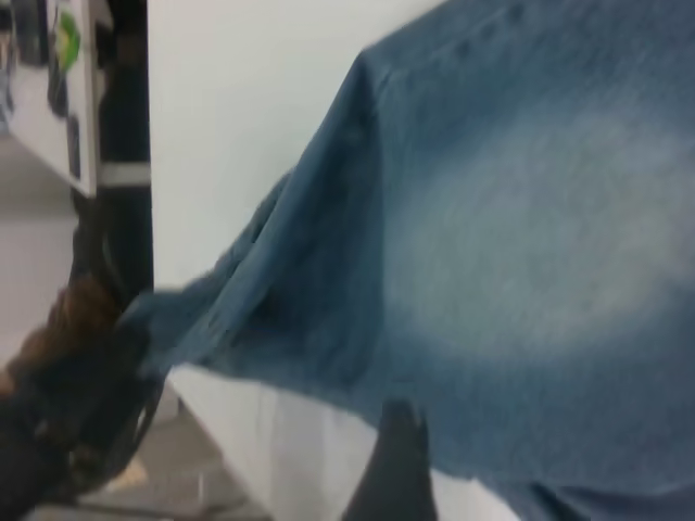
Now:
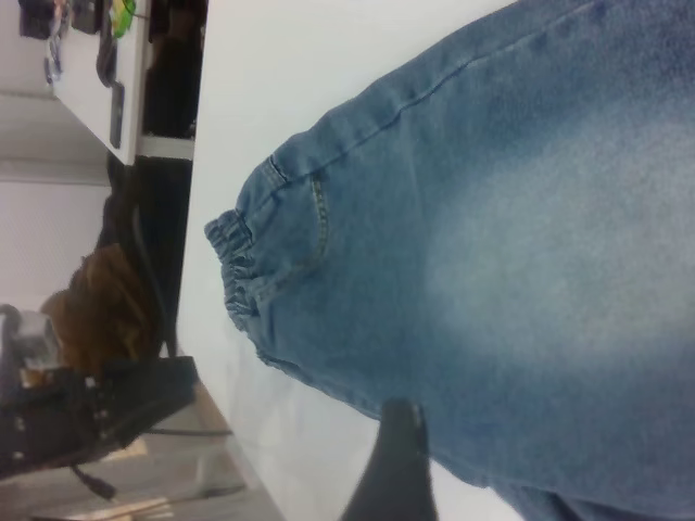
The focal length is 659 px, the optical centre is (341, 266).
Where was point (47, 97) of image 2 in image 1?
[3, 136]
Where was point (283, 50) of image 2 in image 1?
[225, 70]
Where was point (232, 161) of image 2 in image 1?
[190, 183]
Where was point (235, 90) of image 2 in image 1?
[183, 113]
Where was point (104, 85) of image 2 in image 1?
[58, 118]
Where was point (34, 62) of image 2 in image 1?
out of view
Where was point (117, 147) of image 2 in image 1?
[78, 179]
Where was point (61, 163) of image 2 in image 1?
[25, 200]
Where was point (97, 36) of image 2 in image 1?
[45, 69]
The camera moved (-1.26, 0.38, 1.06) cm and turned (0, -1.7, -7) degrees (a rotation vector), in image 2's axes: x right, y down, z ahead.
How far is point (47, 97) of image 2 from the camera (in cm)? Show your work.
Match in image 1: (3, 136)
Lens distortion: small
With the camera's turn undone = (3, 136) rotated by (0, 1.7, 7) degrees = (45, 99)
Shift in x = 45 - 47 = -2 px, too small to triangulate
Depth: about 288.3 cm
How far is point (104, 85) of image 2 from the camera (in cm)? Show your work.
Match in image 1: (58, 118)
Lens distortion: small
With the camera's turn undone = (58, 118) rotated by (0, 1.7, 7) degrees = (101, 88)
Shift in x = 101 - 104 = -3 px, too small to triangulate
Depth: about 172.4 cm
